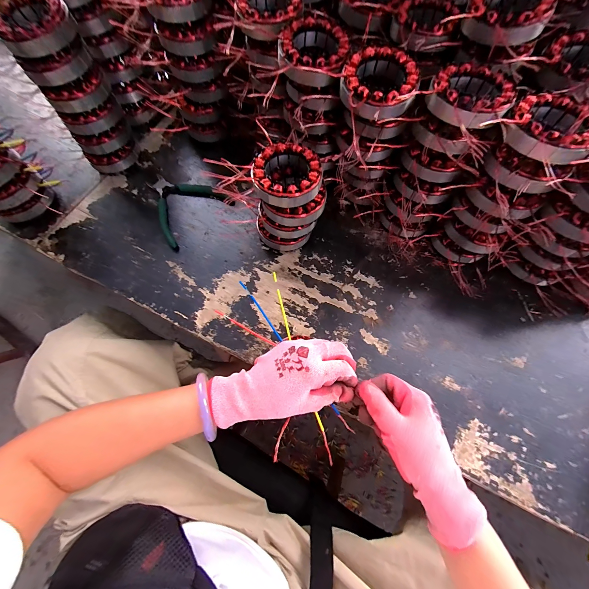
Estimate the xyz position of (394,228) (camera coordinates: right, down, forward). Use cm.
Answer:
(16.0, -10.5, 40.5)

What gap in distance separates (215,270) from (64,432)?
247 mm

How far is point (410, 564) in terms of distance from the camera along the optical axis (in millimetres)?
329

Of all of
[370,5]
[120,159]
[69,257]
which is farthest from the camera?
[120,159]

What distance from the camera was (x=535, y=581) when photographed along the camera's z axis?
0.367 metres

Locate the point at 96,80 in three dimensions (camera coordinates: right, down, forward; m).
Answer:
(-0.279, -0.302, 0.358)

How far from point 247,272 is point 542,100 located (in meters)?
0.400

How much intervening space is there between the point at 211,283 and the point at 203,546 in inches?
13.02

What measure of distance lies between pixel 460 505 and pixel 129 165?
63.8 cm

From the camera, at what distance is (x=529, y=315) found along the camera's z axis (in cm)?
37.1

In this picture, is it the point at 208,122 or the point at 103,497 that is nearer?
the point at 103,497

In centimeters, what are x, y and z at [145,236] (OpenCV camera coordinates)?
(-24.3, -9.5, 41.4)

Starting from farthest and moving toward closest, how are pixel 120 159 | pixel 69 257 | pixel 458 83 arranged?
pixel 120 159
pixel 69 257
pixel 458 83

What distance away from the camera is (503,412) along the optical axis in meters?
0.321

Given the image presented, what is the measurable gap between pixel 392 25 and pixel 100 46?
43.4 cm

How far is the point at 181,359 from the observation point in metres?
0.474

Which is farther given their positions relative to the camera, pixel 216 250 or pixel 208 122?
pixel 208 122

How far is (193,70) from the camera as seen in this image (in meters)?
0.391

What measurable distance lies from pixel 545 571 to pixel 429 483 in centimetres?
92.4

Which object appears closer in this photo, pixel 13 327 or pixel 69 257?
pixel 69 257

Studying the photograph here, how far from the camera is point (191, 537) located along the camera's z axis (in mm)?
312

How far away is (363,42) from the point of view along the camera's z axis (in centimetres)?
35.9

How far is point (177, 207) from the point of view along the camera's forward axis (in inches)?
17.26
